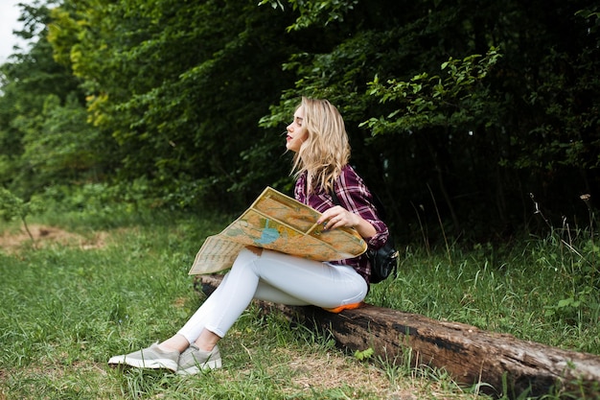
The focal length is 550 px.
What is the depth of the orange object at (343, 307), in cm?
297.5
